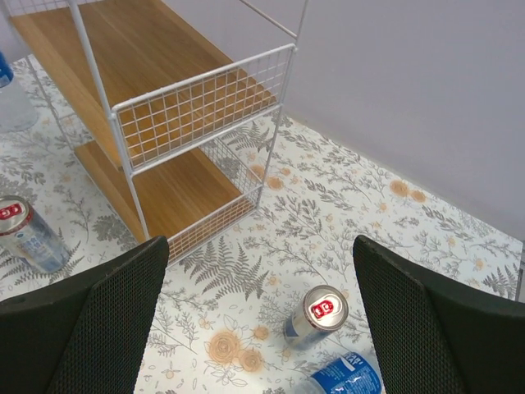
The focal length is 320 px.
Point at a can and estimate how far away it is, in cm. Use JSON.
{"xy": [321, 313], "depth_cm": 35.9}
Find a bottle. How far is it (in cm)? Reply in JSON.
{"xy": [19, 115], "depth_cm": 58.8}
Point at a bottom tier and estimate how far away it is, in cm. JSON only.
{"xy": [190, 201], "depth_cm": 55.5}
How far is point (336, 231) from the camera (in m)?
0.576
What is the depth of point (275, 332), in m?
0.469
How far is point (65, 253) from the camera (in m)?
0.470
